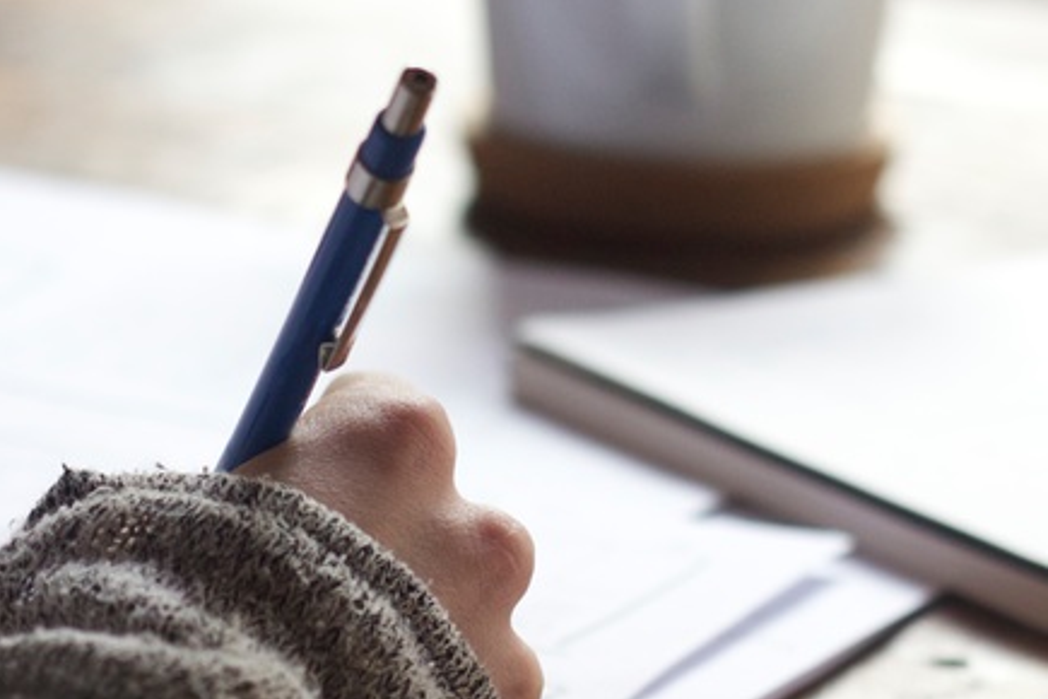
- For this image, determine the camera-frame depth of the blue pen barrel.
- 49.7 centimetres
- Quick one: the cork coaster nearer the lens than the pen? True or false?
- False
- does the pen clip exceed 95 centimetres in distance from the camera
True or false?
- False
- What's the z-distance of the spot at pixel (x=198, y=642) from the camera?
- 45.0 centimetres
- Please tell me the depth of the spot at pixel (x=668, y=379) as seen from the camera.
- 63.3 centimetres
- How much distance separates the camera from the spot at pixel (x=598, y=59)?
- 73.6 centimetres
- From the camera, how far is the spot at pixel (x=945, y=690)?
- 54.4 centimetres
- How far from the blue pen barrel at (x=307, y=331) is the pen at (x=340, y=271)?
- 1.0 centimetres
